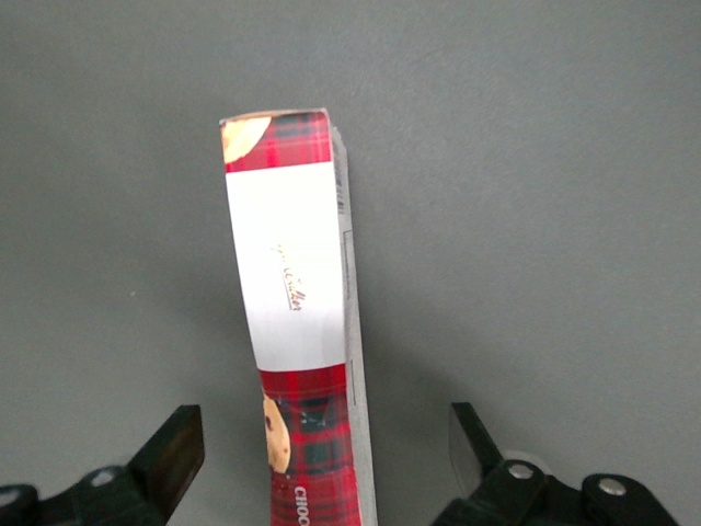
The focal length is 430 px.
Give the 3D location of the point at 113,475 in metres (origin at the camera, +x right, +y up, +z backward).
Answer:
(-0.060, -0.051, -0.105)

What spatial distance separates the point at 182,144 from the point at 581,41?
0.218 m

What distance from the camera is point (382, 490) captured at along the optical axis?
250 millimetres

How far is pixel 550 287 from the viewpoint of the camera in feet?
0.749

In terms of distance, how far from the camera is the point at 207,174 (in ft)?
0.793

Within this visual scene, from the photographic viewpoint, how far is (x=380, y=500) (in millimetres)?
251

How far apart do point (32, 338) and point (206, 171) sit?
0.506 feet

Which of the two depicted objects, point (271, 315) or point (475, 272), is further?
point (475, 272)

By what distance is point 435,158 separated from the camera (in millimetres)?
226

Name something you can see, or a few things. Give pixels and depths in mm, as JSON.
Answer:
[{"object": "box", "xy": [296, 318], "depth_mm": 152}]

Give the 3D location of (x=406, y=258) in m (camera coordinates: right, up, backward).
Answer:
(0.029, 0.006, -0.234)

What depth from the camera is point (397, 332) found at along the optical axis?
239 millimetres

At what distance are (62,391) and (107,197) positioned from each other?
0.413 feet

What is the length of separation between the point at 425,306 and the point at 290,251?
109 millimetres

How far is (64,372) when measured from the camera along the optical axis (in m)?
0.264

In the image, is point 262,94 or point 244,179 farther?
point 262,94

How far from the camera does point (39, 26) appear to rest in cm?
24.1
